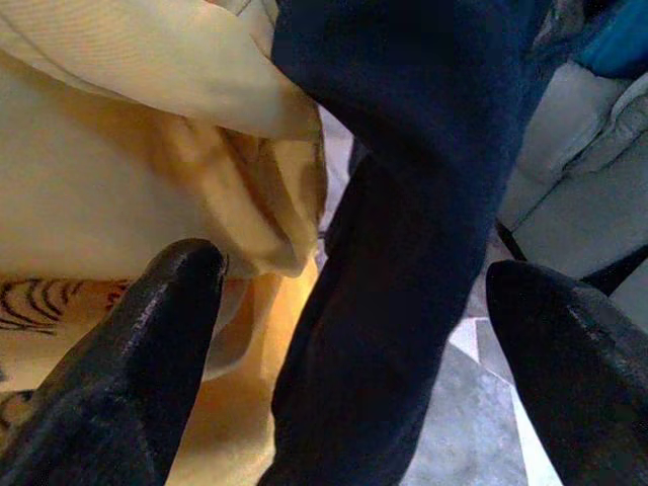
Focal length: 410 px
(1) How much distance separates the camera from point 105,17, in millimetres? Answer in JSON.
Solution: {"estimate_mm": 69}
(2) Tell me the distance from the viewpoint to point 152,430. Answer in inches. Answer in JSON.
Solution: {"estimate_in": 2.6}
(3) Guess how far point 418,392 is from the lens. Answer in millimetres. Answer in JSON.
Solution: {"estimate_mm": 108}
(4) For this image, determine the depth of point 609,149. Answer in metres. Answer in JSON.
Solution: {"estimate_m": 0.800}
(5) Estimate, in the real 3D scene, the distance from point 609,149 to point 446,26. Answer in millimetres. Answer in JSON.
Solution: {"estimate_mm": 911}
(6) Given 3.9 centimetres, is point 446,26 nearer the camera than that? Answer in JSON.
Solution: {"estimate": false}
